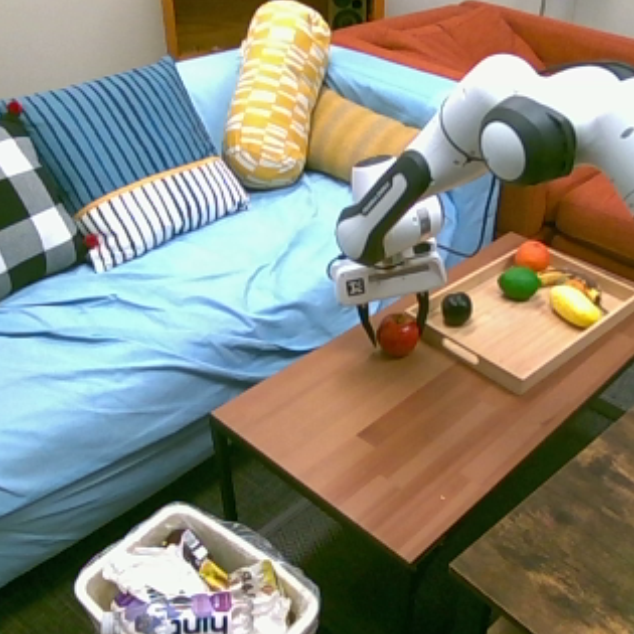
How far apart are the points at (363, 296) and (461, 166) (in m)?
0.411
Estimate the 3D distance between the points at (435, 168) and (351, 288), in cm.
38.4
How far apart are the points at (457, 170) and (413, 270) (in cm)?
36.0
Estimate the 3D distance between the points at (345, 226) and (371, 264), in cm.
7.1
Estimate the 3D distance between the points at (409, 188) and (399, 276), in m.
0.327
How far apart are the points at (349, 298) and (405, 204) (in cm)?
33.3
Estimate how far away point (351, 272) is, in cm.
139.1
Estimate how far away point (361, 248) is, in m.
1.214
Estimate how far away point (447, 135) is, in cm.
104.6
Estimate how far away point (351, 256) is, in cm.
123.8
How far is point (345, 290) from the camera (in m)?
1.407
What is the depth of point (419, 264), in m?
1.406
